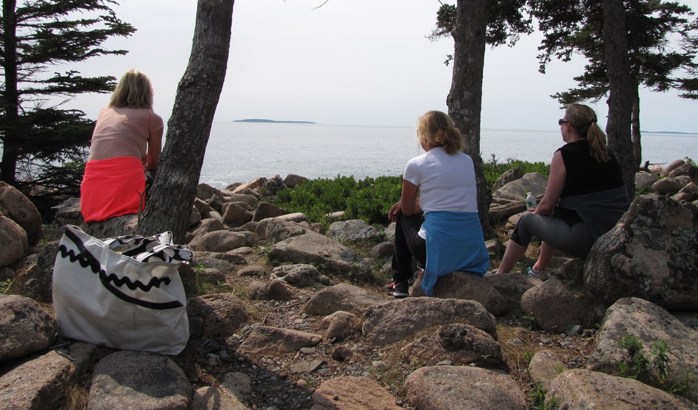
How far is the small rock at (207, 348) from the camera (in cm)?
368.6
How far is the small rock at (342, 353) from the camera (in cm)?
366.2
